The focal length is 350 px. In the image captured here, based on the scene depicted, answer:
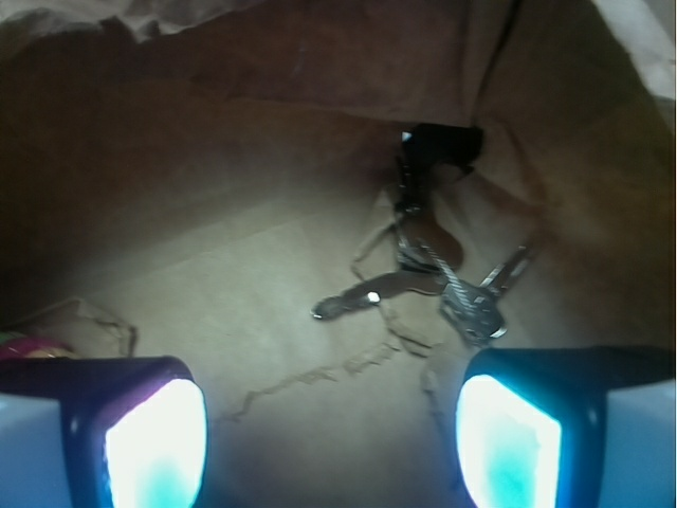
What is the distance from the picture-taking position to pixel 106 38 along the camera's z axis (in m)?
0.073

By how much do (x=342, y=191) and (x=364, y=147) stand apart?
23mm

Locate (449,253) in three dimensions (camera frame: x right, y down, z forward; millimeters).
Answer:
(56, -2, 152)

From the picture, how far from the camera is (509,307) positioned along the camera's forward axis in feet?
0.487

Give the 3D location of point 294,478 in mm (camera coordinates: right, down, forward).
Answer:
(-9, 74, 115)

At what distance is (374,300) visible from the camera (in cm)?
14.4

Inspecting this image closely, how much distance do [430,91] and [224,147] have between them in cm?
7.8

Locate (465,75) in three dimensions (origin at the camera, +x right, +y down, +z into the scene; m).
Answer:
(0.038, -0.049, 0.090)

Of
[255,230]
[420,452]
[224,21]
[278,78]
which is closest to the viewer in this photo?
[224,21]

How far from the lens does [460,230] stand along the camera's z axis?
6.15 inches

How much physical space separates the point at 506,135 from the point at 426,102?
3.0 centimetres

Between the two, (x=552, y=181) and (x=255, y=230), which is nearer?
(x=552, y=181)

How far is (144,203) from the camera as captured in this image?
134mm

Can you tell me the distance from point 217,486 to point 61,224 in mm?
106

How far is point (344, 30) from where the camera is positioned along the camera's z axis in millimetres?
77

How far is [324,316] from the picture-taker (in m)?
0.139

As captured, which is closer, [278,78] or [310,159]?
[278,78]

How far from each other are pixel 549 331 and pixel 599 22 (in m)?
0.122

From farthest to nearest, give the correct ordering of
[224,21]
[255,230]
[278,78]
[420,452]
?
[255,230] > [420,452] > [278,78] > [224,21]

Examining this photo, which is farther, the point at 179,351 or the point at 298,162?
the point at 298,162

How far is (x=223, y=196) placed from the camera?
14.6cm

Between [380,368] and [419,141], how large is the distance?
10.1 cm

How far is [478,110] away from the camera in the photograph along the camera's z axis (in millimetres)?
103
